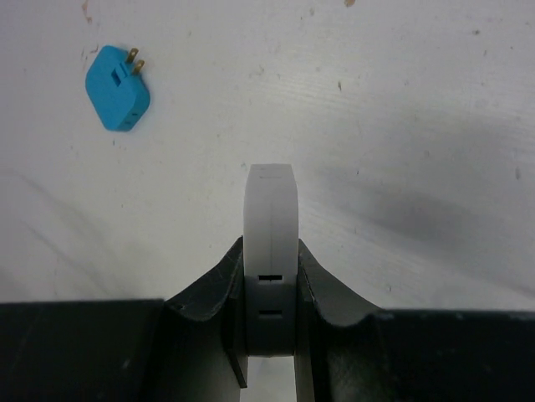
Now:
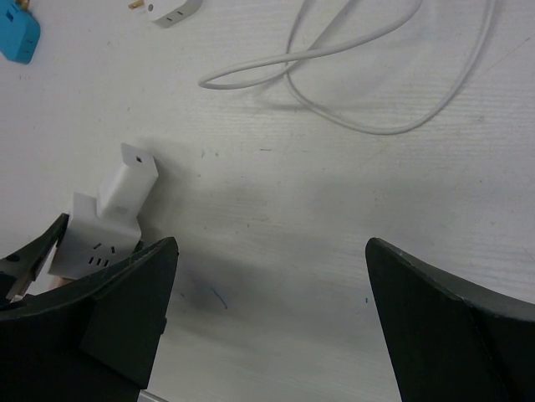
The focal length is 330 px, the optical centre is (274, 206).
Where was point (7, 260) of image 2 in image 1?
moved
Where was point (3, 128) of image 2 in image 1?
[84, 186]
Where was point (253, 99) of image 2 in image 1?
hidden
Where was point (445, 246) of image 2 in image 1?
out of view
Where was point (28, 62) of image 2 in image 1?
[128, 130]
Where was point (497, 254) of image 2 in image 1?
out of view
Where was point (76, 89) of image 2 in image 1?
[185, 194]
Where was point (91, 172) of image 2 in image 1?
hidden
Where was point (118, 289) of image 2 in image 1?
on the gripper
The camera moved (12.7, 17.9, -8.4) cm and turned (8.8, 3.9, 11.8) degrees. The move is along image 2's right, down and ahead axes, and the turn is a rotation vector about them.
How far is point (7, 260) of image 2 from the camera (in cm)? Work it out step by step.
Same point in image 1: it moved, so can't triangulate
Depth ≈ 20.5 cm
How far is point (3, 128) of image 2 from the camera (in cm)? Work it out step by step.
Same point in image 1: (84, 186)
Lens distortion: small
With the camera's turn undone = (84, 186) rotated by (-8.8, -3.9, -11.8) degrees = (56, 281)
Parallax in y = 281 - 128 = 153 px
Pixels from centre = 281 - 206 = 75 px
Depth = (focal length * move down - pixels from centre * move ahead) / parallax = (330 * 17.9 - 75 * (-8.4)) / 153 = (5907 - (-630)) / 153 = 6537 / 153 = 42.7 cm
